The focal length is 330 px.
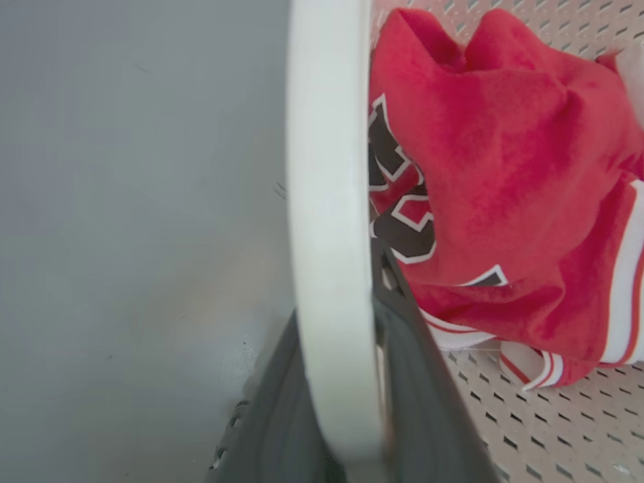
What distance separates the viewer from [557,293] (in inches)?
5.30

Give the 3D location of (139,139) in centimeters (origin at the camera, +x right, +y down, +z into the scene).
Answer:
(-18.5, -10.3, 33.7)

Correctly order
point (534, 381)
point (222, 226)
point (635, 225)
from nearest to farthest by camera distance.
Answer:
point (635, 225) → point (534, 381) → point (222, 226)

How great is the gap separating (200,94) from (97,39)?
12.1 cm

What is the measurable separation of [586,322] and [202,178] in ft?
1.050

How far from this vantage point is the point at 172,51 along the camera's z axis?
34.1 cm

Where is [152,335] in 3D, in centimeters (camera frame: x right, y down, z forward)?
(-15.6, 8.7, 31.3)

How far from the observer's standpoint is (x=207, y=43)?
0.341 metres

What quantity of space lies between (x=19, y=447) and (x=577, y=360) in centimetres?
43.8

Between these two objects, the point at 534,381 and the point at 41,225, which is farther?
the point at 41,225

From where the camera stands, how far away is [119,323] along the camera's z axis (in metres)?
0.317

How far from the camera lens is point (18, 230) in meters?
0.323

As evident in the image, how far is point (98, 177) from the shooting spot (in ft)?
1.074

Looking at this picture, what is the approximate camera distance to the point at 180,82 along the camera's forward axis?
1.120 ft

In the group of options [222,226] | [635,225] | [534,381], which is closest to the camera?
[635,225]

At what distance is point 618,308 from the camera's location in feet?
0.434

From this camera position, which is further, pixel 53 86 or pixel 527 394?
pixel 53 86

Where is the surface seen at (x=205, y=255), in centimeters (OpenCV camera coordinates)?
(-10.9, 1.2, 31.8)

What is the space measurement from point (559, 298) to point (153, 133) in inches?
14.47

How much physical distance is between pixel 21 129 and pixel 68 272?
0.158 metres

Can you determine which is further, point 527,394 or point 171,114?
point 171,114

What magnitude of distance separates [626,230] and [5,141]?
508 mm

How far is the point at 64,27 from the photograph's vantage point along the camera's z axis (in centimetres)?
33.6
